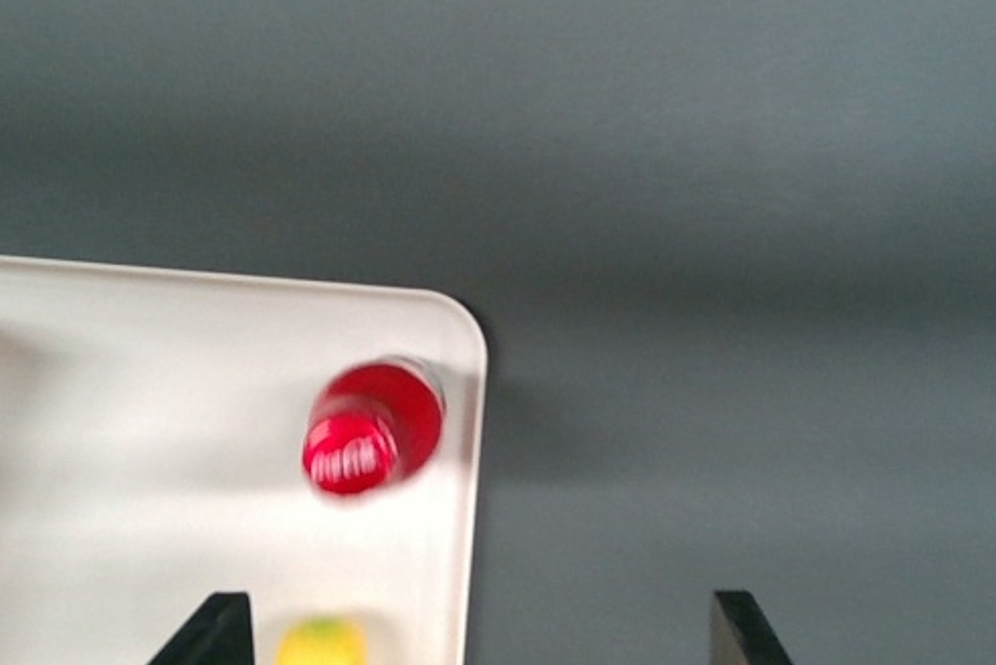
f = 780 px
left or right of the jaws: the bottle
left

How far ahead, along the approach direction, is the bottle from the gripper fingers? Report lengths in cm. Digits only.
17.5

